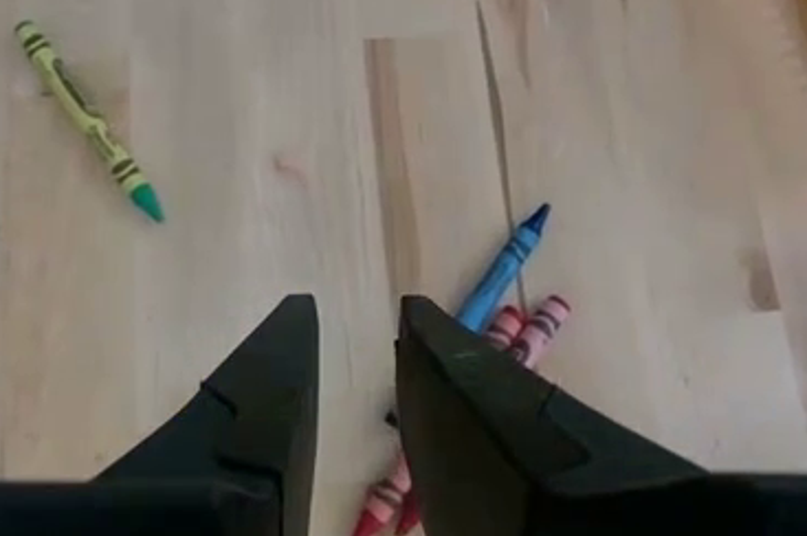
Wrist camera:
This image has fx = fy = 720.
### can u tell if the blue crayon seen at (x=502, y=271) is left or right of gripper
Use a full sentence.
The side of the gripper that the blue crayon seen at (x=502, y=271) is on is the right.

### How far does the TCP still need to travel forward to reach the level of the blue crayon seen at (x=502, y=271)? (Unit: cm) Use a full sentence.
The gripper's remaining advance to be level with the blue crayon seen at (x=502, y=271) is 12.1 centimetres.

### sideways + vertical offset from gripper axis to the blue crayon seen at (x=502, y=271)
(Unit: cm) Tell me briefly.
Go 5.6 centimetres to the right and 4.6 centimetres down.

